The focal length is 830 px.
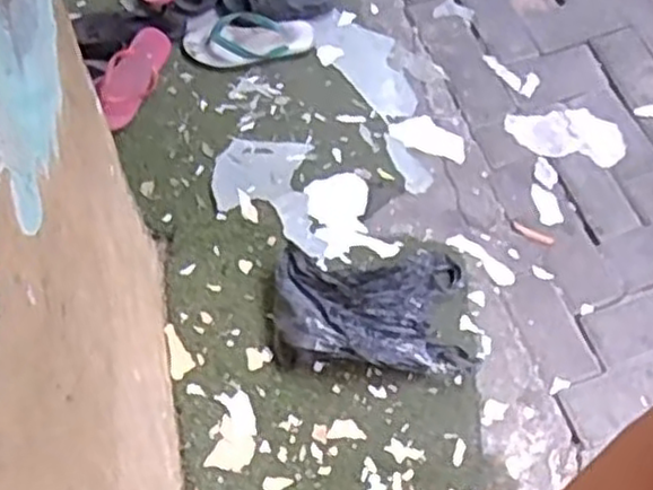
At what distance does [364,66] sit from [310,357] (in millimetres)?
648

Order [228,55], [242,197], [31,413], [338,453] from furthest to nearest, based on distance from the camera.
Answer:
[228,55], [242,197], [338,453], [31,413]

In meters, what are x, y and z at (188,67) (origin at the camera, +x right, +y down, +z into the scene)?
(-0.278, -0.357, 1.664)

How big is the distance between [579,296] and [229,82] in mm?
776

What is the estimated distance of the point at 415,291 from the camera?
1.424 metres

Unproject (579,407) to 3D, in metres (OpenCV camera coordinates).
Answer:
(0.415, 0.267, 1.381)

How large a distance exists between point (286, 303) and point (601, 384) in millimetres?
544

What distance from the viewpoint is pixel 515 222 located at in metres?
1.546

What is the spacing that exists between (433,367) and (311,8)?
32.38 inches

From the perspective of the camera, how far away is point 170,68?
166.0 centimetres

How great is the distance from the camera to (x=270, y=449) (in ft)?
4.293

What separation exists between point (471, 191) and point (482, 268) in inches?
6.41

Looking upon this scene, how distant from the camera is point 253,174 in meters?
1.542

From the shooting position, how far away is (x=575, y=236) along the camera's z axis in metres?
1.545

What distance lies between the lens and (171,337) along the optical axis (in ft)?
4.477

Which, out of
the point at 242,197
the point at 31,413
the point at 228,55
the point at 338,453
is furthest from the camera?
the point at 228,55

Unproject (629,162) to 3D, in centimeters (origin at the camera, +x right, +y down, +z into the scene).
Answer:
(59.2, -16.2, 164.6)

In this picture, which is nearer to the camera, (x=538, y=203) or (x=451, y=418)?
(x=451, y=418)

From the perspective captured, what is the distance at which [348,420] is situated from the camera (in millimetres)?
1331

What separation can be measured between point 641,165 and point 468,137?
33.9 cm

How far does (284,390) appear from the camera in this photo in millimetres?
1349

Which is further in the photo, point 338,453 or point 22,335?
point 338,453

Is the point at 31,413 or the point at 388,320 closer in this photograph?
the point at 31,413
